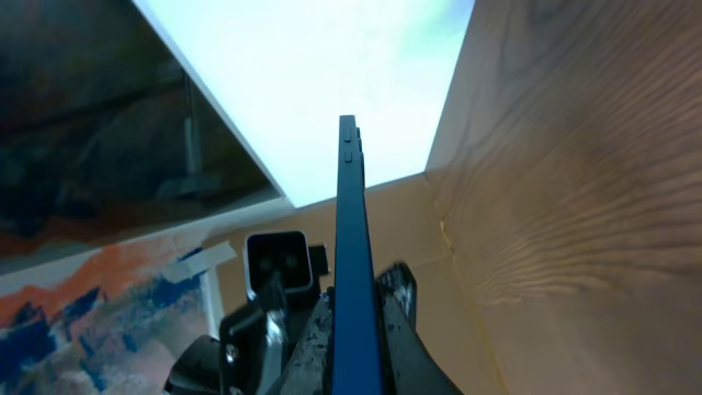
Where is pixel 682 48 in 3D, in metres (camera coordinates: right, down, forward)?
(0.203, -0.089, 0.214)

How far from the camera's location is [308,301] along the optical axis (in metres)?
0.23

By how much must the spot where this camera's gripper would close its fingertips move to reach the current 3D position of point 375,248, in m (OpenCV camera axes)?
(0.069, 0.094, 0.779)

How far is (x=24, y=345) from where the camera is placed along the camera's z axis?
81.8cm

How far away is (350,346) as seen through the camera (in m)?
0.07

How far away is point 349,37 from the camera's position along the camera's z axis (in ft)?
1.43

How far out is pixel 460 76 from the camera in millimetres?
544

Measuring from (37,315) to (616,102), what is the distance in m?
1.16

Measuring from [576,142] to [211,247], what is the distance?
0.80 meters

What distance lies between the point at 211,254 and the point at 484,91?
709mm

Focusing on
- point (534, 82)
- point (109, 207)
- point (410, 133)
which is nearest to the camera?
point (534, 82)

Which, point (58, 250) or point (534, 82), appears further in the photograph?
point (58, 250)

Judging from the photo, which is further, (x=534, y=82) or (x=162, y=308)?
(x=162, y=308)

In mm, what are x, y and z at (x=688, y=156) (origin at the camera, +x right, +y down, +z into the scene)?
(220, -25, 228)

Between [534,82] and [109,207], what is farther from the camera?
[109,207]

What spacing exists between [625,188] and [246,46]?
40.3 centimetres

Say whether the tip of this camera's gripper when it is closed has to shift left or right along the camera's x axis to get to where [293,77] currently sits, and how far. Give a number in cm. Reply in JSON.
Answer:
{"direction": "left", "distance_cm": 7.3}

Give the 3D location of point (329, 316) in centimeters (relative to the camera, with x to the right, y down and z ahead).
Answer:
(-0.4, 2.7, 8.0)

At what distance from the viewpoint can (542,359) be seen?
52.7 centimetres

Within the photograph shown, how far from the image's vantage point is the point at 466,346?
2.560 feet

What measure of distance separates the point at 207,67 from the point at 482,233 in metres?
0.51

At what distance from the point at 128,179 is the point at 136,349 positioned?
42.8 centimetres

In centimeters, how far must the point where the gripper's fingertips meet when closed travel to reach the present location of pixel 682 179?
26.9

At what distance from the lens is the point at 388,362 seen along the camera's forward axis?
0.206 feet

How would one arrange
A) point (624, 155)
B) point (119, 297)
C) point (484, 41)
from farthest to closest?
point (119, 297), point (484, 41), point (624, 155)

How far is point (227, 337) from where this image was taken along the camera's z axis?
0.580 feet

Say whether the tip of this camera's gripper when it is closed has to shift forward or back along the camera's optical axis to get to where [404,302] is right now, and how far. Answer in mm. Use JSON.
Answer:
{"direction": "forward", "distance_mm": 62}
